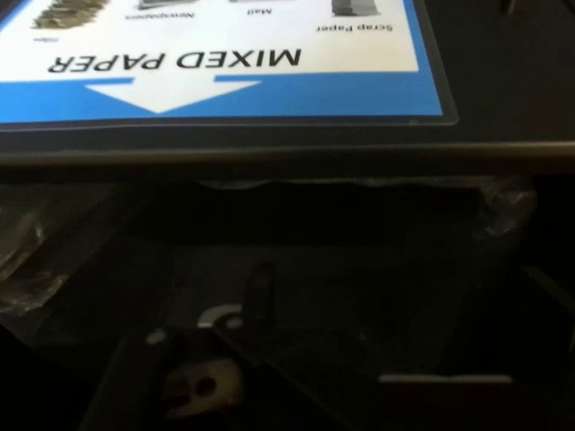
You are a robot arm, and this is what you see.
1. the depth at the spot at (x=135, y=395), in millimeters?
89 millimeters
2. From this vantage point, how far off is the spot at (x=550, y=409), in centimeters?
8.1 centimeters
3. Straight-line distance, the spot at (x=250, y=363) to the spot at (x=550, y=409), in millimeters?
60 millimeters
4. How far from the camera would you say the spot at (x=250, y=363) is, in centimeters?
9.6 centimeters
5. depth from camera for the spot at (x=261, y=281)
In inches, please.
5.5 inches
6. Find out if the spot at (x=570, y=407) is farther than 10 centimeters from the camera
no
